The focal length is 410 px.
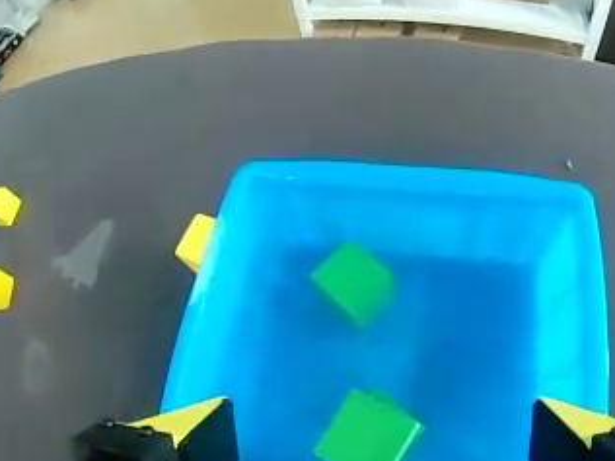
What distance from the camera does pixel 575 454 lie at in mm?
66

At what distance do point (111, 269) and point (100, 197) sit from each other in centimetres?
8.3

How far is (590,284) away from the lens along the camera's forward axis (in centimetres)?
12.9

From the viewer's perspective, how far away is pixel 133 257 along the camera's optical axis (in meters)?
0.293

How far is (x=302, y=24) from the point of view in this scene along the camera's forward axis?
1501mm

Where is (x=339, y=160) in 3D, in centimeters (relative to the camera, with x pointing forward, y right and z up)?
(28.3, 2.1, 4.9)

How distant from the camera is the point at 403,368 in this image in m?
0.197

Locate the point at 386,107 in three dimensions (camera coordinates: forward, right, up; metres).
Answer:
(0.299, 0.056, 0.093)

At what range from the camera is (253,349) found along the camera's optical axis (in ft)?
0.717

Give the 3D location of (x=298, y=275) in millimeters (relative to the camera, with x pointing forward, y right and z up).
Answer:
(240, -5, -26)

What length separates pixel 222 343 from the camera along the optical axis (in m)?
0.191

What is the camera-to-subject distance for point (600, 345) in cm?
11.7

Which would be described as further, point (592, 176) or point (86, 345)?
point (86, 345)

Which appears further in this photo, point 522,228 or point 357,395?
point 522,228

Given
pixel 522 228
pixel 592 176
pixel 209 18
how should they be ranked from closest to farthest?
pixel 522 228
pixel 592 176
pixel 209 18

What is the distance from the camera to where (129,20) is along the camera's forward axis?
2.277m

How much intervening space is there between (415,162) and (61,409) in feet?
1.035

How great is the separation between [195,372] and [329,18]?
1.564 metres

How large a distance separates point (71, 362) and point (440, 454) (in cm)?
26.4

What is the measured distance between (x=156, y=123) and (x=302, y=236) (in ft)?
0.716

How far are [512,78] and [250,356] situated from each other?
0.922ft

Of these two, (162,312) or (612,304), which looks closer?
(612,304)

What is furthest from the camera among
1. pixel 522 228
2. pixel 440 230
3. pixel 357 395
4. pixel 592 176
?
pixel 592 176
